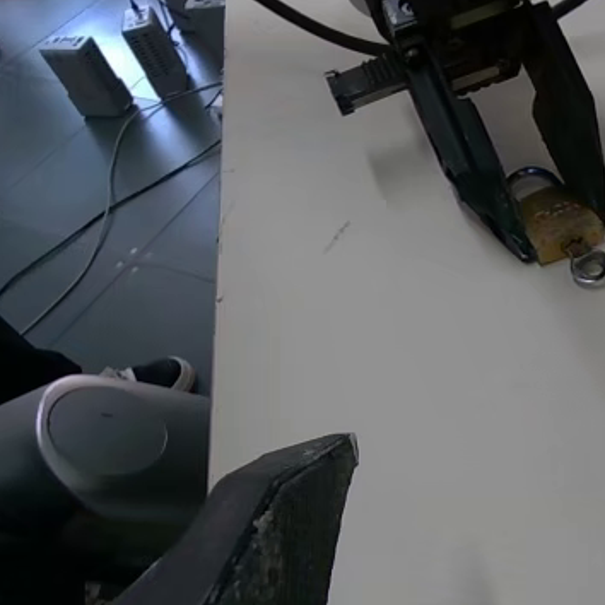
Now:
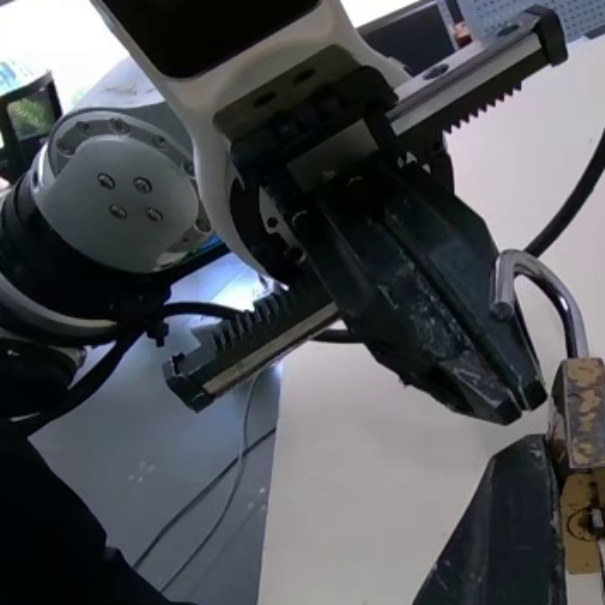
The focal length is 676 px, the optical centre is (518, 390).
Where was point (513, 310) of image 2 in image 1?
moved
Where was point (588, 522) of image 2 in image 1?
on the gripper
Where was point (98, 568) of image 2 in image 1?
out of view
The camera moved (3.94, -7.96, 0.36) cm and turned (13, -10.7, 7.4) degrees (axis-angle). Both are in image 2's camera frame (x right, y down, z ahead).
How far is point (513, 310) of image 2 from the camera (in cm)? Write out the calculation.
In image 1: it moved, so can't triangulate
Depth: about 11.1 cm
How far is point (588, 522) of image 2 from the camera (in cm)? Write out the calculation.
In image 1: it moves with the camera, so can't triangulate
Depth: about 9.4 cm
